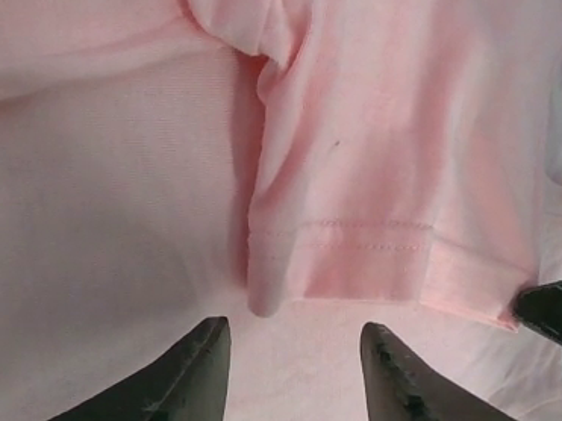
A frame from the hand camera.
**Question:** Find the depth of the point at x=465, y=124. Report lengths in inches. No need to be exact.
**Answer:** 8 in

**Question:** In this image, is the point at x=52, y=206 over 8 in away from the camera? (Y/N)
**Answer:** N

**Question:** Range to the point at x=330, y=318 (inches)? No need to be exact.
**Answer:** 8 in

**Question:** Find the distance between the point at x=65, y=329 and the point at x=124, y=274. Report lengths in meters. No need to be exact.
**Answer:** 0.02 m

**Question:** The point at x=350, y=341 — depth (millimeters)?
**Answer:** 200 mm

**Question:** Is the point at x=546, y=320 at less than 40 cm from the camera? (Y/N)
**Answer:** Y

